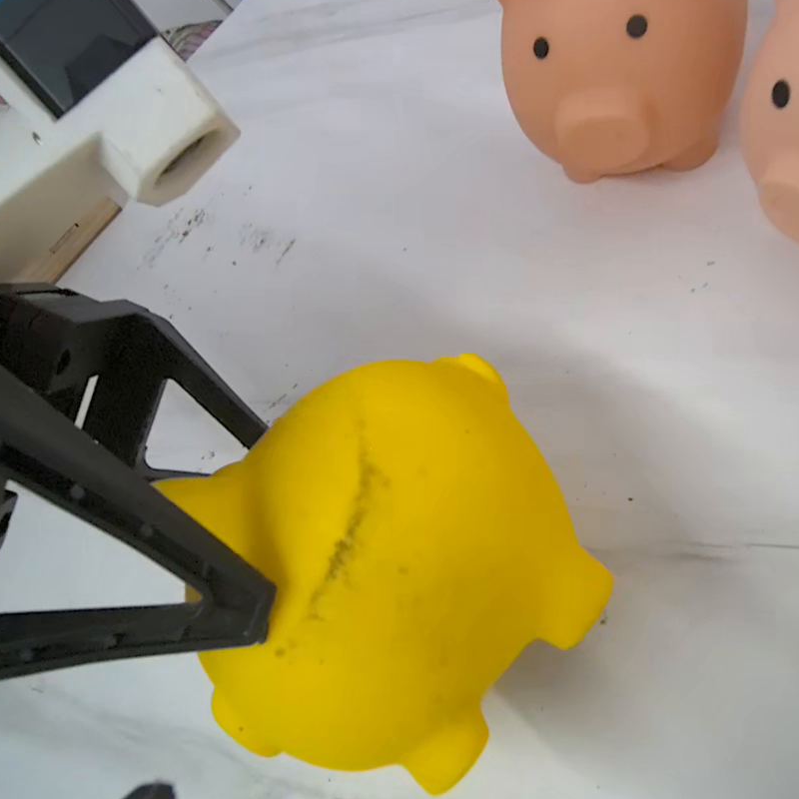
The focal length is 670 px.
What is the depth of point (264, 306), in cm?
37.8
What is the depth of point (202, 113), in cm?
15.6
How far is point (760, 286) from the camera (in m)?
0.269
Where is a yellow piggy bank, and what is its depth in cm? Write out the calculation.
Location: (391, 504)
Endpoints: (212, 684), (559, 490)
Apparent size = sqrt((559 - 212)^2 + (684 - 490)^2) = 398 px
Real size: about 10.1 cm
Depth = focal length * real size / apparent size = 670 * 10.1 / 398 = 17.0 cm
